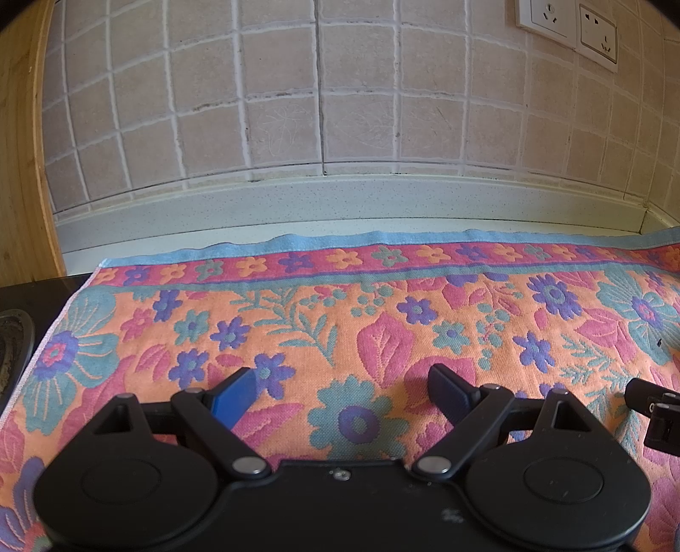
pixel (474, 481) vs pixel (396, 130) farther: pixel (396, 130)
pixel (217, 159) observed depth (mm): 287
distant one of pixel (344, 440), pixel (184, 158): pixel (184, 158)
